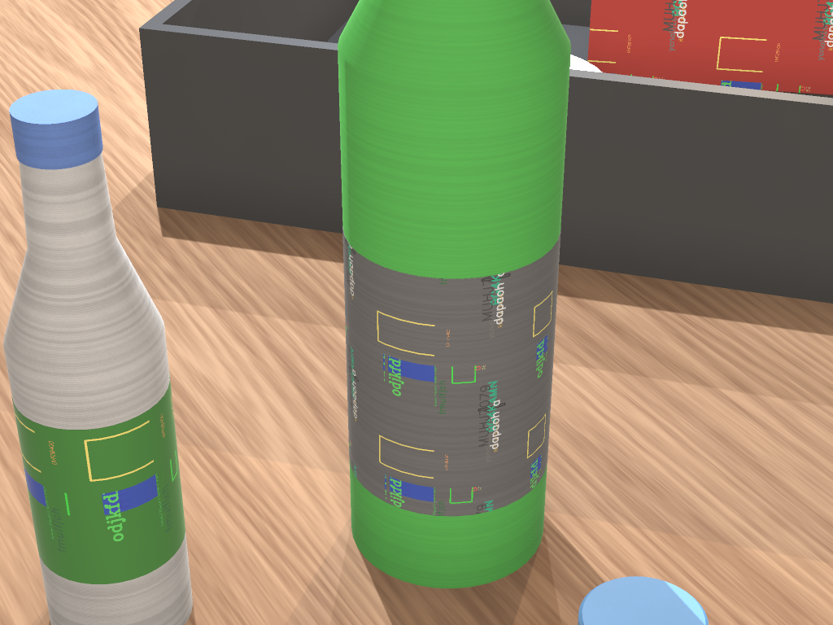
Query: depth check: the spot at pixel (742, 327) beyond the spot at pixel (81, 242)? Write 1 for yes and 0 for no.
Result: 1
Query: The bottle seen at (91, 386) is it farther from camera than the spot at pixel (560, 408)? Write 1 for yes and 0 for no.
Result: 0
Query: what's the real distance the bottle seen at (91, 386) to the spot at pixel (560, 408)
Roughly is fine.
Result: Approximately 293 mm.
Query: Tell me how far into the scene the spot at pixel (480, 517) sits, measured from the camera. Roughly is fine.
Result: Approximately 629 mm.
Query: Can you measure the spot at pixel (81, 242) to the spot at pixel (620, 83)? Roughly is fine.
Result: Approximately 387 mm.
Query: Which one is closer up, the spot at pixel (620, 83) or the spot at pixel (693, 66)?
Result: The spot at pixel (620, 83).
Query: Need depth of the spot at pixel (761, 453) from the camera. Roughly is fine.
Result: Approximately 730 mm.
